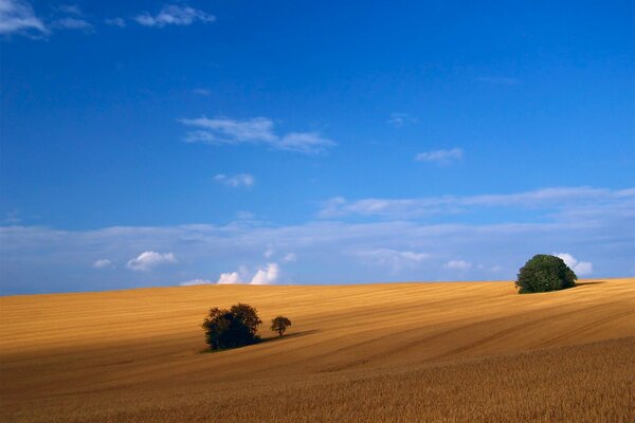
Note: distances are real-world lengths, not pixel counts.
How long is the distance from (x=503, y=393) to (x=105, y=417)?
10.7 m

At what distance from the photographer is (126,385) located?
32031 mm

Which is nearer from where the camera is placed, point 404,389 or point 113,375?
point 404,389

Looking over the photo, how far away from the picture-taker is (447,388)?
687 inches

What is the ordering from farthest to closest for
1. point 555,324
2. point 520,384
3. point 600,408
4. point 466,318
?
point 466,318 → point 555,324 → point 520,384 → point 600,408

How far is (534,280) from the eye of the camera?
229ft

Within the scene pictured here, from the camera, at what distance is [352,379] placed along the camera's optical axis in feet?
72.4

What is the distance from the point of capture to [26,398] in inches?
1174

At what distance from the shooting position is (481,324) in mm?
43375

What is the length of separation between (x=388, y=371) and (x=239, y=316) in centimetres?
2449

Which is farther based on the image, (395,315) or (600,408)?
(395,315)

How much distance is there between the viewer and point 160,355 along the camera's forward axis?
141 ft

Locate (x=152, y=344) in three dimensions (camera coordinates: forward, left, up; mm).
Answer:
(49094, 12515, -10100)

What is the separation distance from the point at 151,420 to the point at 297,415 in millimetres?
4087

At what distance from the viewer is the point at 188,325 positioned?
2446 inches

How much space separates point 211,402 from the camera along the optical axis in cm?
1892

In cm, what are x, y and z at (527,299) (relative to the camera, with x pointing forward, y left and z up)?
(5944, -1934, -814)

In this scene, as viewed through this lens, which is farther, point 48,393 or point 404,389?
point 48,393

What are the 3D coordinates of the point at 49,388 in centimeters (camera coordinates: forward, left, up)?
(3338, 1387, -916)

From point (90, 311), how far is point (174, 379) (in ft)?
170

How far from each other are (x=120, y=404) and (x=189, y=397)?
228 centimetres

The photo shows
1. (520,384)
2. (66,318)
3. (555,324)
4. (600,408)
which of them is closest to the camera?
(600,408)

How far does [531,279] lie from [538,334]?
1358 inches
